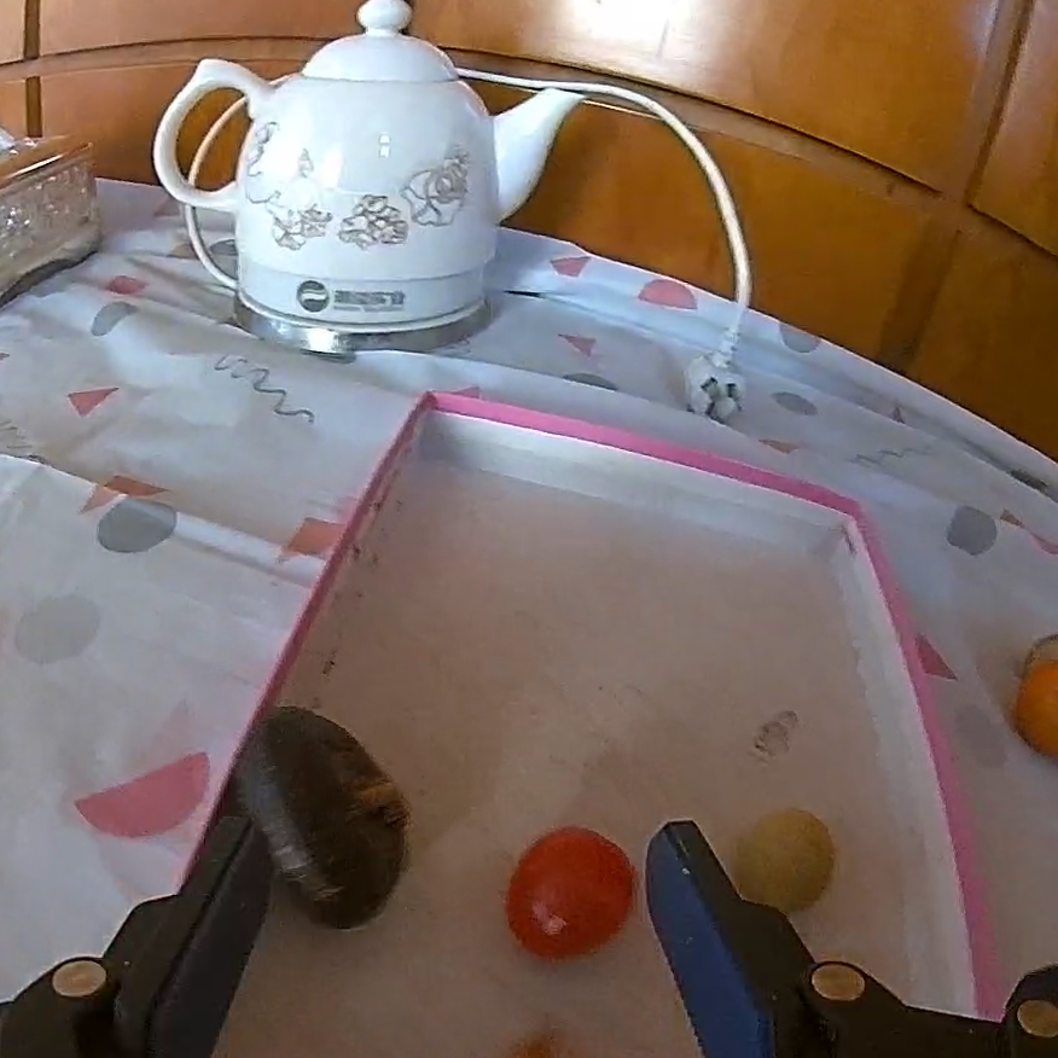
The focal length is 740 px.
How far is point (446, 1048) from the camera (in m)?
0.144
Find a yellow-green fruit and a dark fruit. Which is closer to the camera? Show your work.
Yellow-green fruit: pixel (788, 856), depth: about 16.6 cm
Dark fruit: pixel (330, 820), depth: about 14.3 cm
Compare the depths: 14.3 < 16.6
Answer: dark fruit
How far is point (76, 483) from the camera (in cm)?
26.4
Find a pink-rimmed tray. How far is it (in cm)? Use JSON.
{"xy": [631, 445], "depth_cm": 28.3}
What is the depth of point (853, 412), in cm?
41.0
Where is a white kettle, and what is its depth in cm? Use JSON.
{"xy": [366, 192], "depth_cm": 30.9}
